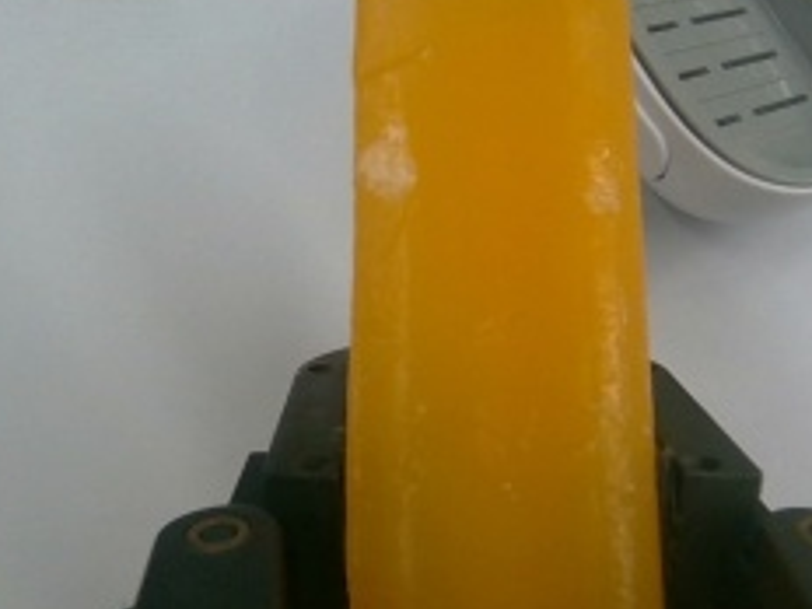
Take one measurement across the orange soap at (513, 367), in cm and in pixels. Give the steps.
Real size ≈ 3.0 cm
Opposite edges: (352, 370), (646, 365)
Apparent size = sqrt((646 - 352)^2 + (370 - 365)^2) = 294 px
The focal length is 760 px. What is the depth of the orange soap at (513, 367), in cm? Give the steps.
Distance from the camera = focal length * real size / apparent size = 760 * 3.0 / 294 = 7.8 cm
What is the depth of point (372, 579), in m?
0.075
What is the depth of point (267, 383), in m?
0.217
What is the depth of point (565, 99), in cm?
7.9
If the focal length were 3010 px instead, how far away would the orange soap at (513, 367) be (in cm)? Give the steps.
Distance from the camera = focal length * real size / apparent size = 3010 * 3.0 / 294 = 30.7 cm
